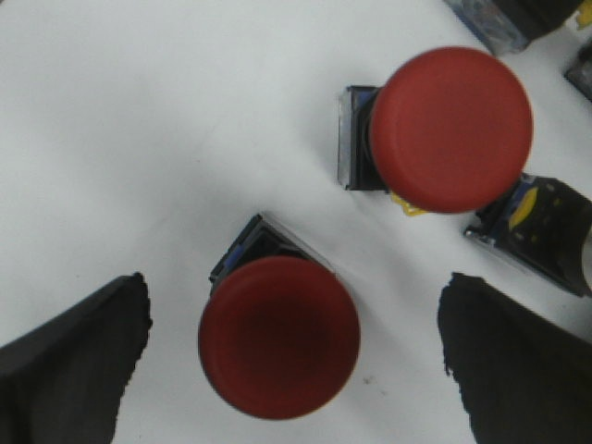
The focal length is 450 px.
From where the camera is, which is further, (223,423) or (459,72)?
(223,423)

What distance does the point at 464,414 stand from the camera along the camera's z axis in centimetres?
19.1

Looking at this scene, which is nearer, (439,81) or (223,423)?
(439,81)

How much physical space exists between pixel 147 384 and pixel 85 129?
10.0 centimetres

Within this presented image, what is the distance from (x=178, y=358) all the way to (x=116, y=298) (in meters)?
0.09

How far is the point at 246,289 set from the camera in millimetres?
105

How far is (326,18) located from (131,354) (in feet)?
0.44

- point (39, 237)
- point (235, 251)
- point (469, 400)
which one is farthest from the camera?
point (39, 237)

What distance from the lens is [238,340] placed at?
0.10 m

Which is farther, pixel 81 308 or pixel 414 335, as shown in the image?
pixel 414 335

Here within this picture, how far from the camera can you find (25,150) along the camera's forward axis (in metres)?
0.17

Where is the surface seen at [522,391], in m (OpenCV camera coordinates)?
(0.039, 0.033, 0.079)

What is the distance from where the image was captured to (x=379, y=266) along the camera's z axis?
18.3 cm

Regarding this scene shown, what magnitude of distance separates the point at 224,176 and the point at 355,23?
0.252ft

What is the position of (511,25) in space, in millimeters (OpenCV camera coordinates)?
(73, -60, 156)

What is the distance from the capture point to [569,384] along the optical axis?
0.07 meters

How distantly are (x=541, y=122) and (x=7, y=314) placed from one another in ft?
0.72

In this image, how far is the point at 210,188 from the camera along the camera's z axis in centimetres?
17.4

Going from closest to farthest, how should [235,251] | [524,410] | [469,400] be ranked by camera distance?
[524,410]
[469,400]
[235,251]

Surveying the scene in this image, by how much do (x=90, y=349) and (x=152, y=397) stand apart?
11.0 centimetres

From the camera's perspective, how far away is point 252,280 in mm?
105

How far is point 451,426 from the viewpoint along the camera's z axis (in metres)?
0.19

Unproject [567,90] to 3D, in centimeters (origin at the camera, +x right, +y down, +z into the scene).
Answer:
(10.8, -4.5, 18.3)
